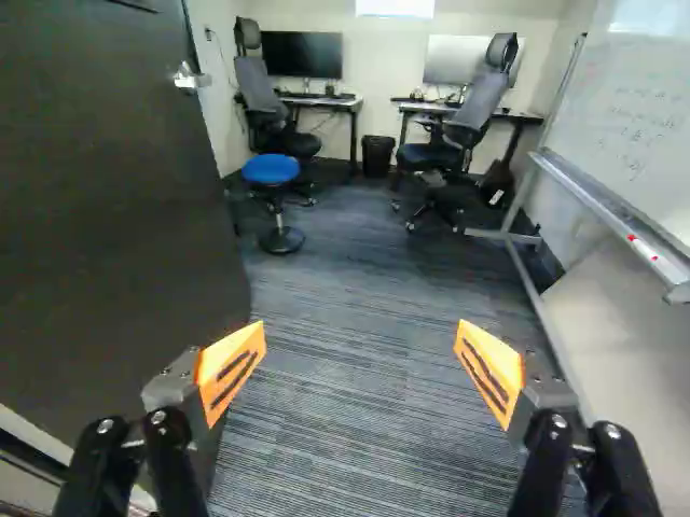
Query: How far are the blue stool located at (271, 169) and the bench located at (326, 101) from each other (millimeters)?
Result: 1493 millimeters
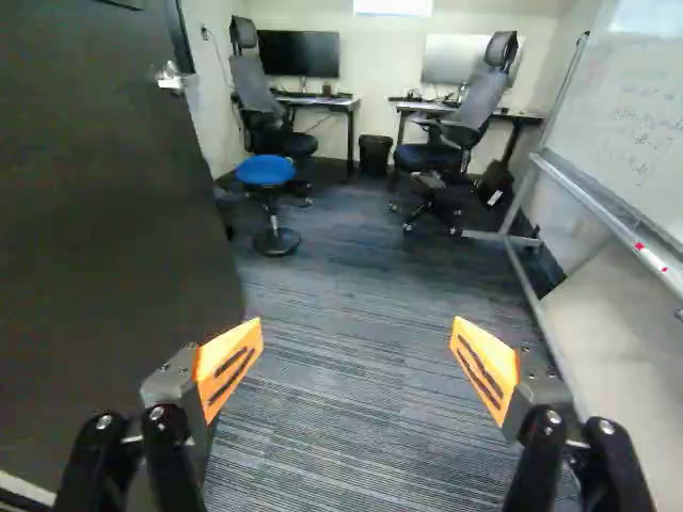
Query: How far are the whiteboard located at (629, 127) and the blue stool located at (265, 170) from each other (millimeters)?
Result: 1556 millimeters
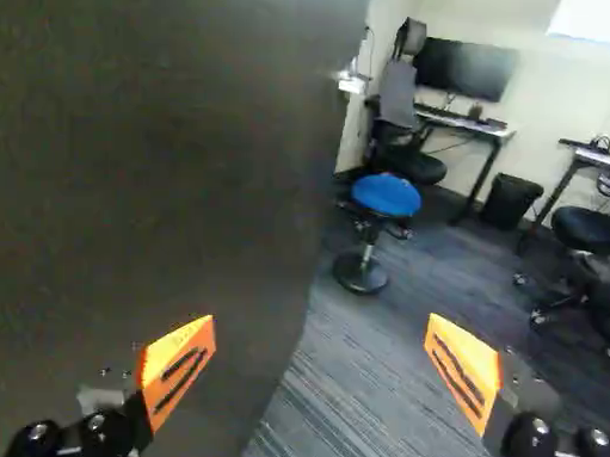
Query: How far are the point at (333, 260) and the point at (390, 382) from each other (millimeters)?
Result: 814 millimeters
